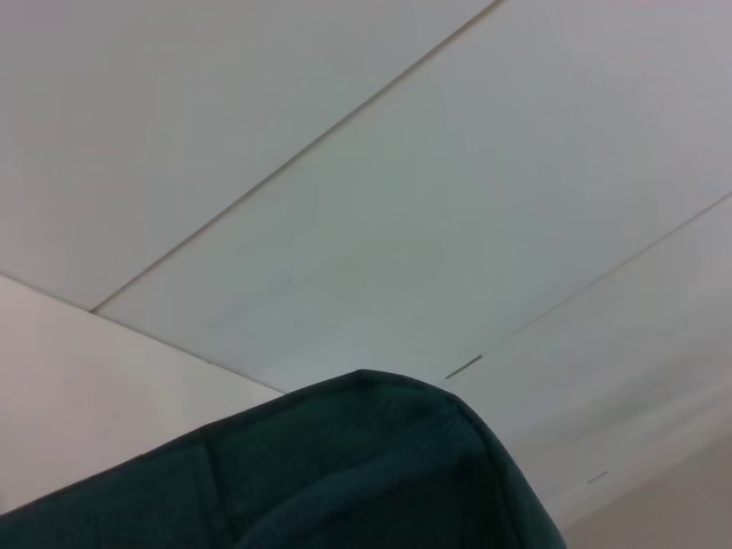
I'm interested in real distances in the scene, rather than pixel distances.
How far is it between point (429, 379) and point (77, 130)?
443 millimetres

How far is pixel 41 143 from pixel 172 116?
6.0 centimetres

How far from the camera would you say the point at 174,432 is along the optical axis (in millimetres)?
436

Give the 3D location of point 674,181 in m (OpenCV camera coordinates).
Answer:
(0.254, -0.078, 0.566)

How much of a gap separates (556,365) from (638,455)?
0.610 metres

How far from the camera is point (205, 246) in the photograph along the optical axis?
1.376 ft

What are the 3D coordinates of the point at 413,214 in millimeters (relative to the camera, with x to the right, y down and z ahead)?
(37, -43, 469)

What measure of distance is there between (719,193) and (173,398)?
0.487 m

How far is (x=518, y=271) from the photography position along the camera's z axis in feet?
1.917

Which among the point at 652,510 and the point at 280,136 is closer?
the point at 280,136

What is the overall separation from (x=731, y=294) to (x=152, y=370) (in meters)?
0.669

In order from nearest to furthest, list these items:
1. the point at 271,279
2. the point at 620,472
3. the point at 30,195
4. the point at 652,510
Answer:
the point at 30,195
the point at 271,279
the point at 620,472
the point at 652,510

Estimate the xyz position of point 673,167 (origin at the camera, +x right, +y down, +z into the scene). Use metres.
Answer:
(0.245, -0.086, 0.549)

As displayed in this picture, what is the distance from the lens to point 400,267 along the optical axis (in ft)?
1.683

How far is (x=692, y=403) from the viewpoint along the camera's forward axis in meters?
1.131

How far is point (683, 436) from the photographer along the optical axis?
129.1 centimetres

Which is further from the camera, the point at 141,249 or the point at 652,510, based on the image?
the point at 652,510

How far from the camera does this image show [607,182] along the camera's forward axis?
52.9cm

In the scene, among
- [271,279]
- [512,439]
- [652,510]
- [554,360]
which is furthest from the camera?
[652,510]

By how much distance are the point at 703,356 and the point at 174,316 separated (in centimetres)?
78.0

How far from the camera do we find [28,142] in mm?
324

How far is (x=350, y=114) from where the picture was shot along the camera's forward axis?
14.99 inches

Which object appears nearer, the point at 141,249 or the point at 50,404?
the point at 50,404
